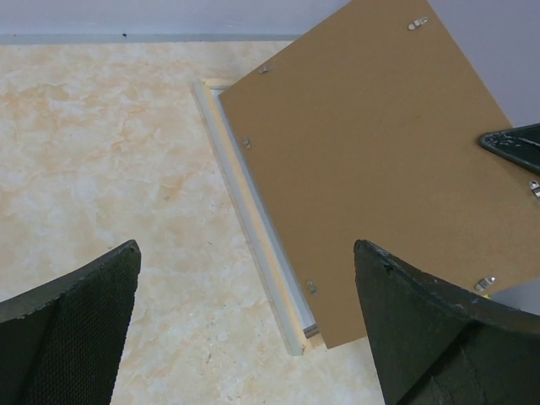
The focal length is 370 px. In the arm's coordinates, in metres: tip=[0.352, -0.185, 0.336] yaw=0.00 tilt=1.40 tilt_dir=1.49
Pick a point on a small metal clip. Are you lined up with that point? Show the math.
Small metal clip: pixel (535, 187)
Where the gripper would land if lowered vertically: (122, 347)
Offset right in the image ≈ 0.356 m
Offset up in the image ≈ 0.146 m
Image right, in the arm's axes = (cos(yaw), sin(yaw)) = (cos(0.00), sin(0.00)) = (1.000, 0.000)
Image up, in the arm's axes = (-sin(yaw), cos(yaw)) = (0.000, 1.000)
Move = offset right × image right + offset up × image up = 0.356 × (1.000, 0.000) + 0.146 × (0.000, 1.000) = (0.356, 0.146) m
Target = tip + move = (0.352, -0.185) + (0.356, 0.146) = (0.708, -0.039) m
Length of the move = √(0.356² + 0.146²) = 0.385 m
Lined up (within 0.02 m)? 0.385 ≥ 0.02, so no
